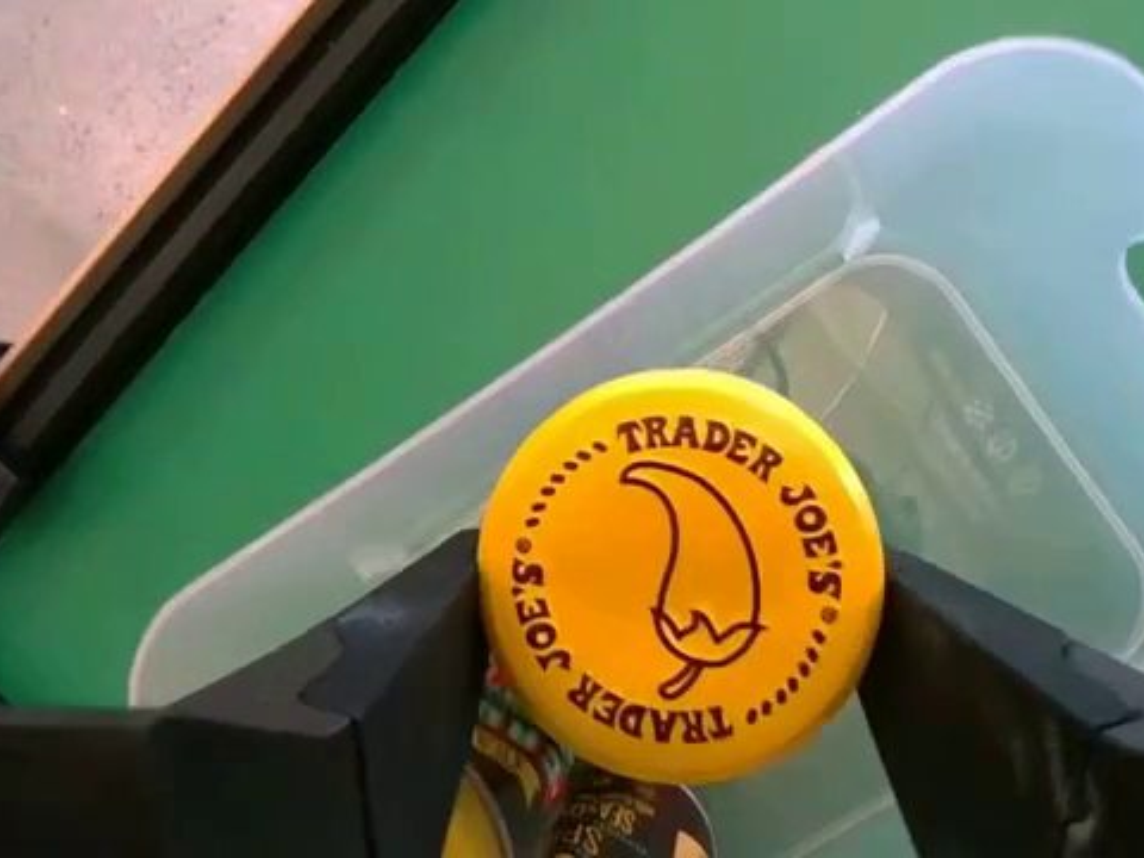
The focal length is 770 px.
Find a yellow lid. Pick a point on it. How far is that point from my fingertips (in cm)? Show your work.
Where the fingertips would meet: pixel (672, 571), depth ≈ 11.0 cm
Yellow lid: pixel (680, 568), depth ≈ 8.9 cm
Forward = object depth − fingertip depth = 8.9 − 11.0 = -2.1 cm
Right of the fingertips ≈ -0.1 cm
Down from the fingertips ≈ -0.4 cm
Straight-line distance = √(forward² + right² + down²) = √((-2.1)² + (-0.1)² + (-0.4)²) = 2.1 cm
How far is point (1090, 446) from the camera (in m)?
0.19
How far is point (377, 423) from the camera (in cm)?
21.0
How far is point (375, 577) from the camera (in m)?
0.21
